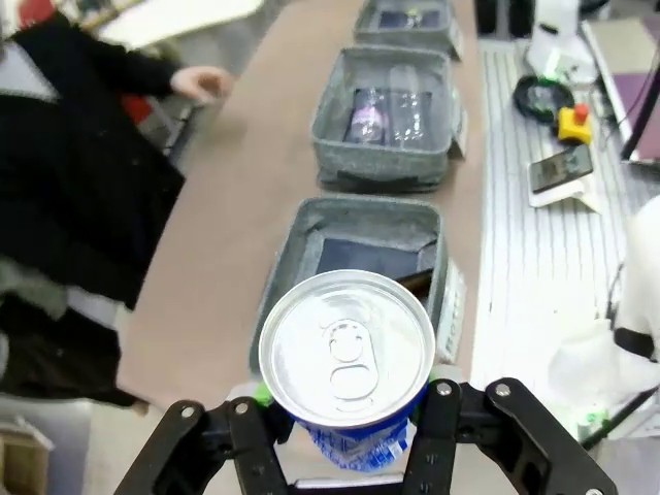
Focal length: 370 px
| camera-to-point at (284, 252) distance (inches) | 21.0 |
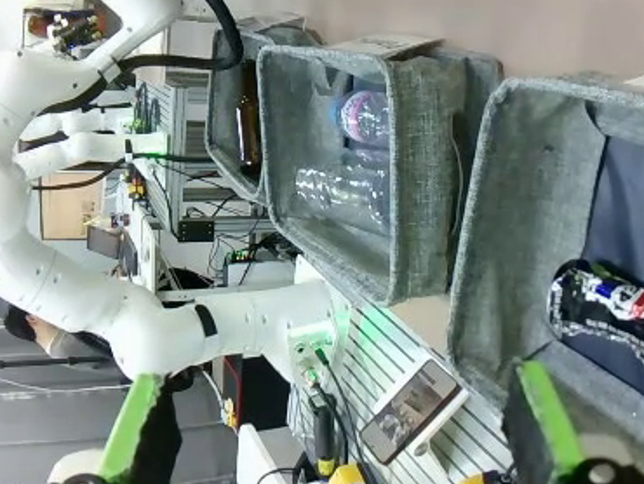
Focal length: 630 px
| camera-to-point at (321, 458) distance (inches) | 44.4 |
